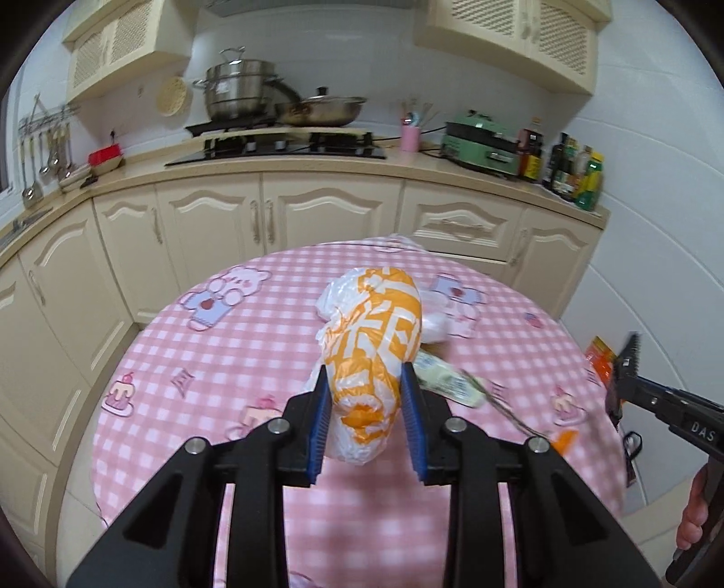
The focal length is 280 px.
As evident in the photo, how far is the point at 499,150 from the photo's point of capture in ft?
2.44

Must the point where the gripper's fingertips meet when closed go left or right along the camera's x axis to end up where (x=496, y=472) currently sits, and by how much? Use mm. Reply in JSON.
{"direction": "right", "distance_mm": 33}

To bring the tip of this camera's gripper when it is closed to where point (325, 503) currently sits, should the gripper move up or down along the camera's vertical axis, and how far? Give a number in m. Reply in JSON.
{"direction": "down", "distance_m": 0.104}

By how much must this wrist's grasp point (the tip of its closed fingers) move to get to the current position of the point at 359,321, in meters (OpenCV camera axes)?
(-0.002, -0.026, 0.006)

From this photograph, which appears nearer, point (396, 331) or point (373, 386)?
point (373, 386)

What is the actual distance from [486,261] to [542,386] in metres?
0.70

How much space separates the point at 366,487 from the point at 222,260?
0.89 meters

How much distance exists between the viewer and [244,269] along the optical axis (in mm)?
372

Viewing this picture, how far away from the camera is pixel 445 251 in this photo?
856 mm

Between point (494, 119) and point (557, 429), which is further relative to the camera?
point (494, 119)

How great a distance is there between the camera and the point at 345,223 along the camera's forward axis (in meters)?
0.80

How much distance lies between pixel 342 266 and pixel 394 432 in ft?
0.83

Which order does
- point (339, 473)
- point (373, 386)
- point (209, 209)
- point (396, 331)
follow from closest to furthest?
point (373, 386), point (396, 331), point (339, 473), point (209, 209)

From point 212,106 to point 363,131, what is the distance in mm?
580

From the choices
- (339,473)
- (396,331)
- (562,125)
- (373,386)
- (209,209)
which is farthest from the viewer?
(562,125)

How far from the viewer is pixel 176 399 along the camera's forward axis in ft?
0.65

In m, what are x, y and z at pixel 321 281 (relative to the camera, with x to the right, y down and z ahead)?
(-0.056, -0.028, 0.365)

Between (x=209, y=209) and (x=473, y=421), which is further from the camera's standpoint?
(x=209, y=209)

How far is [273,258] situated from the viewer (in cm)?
40.1

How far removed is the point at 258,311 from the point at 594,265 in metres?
1.17

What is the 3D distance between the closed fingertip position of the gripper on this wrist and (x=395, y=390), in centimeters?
2.0

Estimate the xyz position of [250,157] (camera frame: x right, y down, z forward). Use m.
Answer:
(-0.336, -0.427, 0.691)

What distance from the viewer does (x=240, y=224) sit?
0.78 meters

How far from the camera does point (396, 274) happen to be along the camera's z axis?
0.542 ft

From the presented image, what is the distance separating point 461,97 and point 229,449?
4.649 feet

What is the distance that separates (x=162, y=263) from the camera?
0.85 m

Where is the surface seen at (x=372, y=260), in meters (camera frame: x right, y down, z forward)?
(0.012, -0.063, 0.418)
